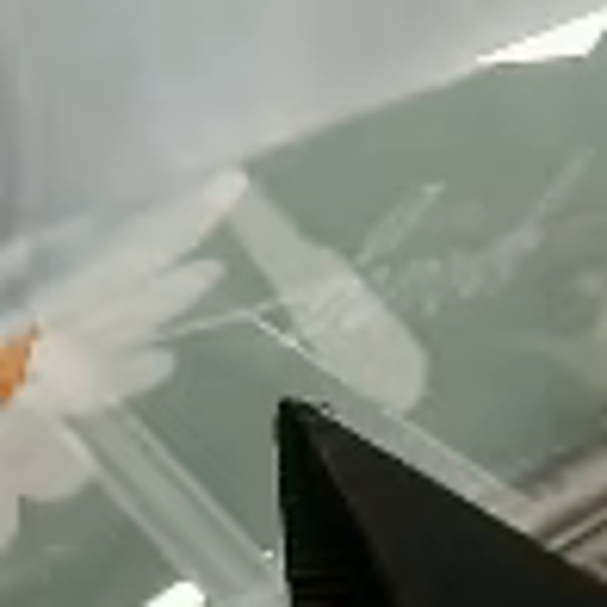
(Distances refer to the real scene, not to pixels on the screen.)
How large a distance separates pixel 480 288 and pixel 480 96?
0.256 ft

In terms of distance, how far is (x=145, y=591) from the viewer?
0.332m

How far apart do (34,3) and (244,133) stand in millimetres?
62

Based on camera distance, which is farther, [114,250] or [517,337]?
[517,337]

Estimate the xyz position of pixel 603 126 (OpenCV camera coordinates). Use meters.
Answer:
(0.067, -0.040, 0.344)

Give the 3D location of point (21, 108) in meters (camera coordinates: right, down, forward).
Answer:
(-0.036, -0.025, 0.185)

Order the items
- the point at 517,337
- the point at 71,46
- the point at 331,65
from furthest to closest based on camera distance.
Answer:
1. the point at 517,337
2. the point at 331,65
3. the point at 71,46

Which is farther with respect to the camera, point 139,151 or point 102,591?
point 102,591

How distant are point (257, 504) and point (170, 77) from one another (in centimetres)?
16.0

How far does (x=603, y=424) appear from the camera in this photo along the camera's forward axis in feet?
1.766

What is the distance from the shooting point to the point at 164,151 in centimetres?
21.8

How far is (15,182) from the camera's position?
0.640ft

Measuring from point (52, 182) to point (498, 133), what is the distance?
127mm

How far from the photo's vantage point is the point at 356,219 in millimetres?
283

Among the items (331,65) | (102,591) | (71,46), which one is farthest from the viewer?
(102,591)

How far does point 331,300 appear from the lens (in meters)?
0.299

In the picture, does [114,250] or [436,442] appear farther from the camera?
[436,442]

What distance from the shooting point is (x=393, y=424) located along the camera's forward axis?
376 millimetres

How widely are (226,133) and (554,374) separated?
0.242 m

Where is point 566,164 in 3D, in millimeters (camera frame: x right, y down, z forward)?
(58, -31, 343)

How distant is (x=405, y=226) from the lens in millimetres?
301

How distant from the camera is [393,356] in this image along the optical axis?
0.344 meters

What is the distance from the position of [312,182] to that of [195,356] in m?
0.039
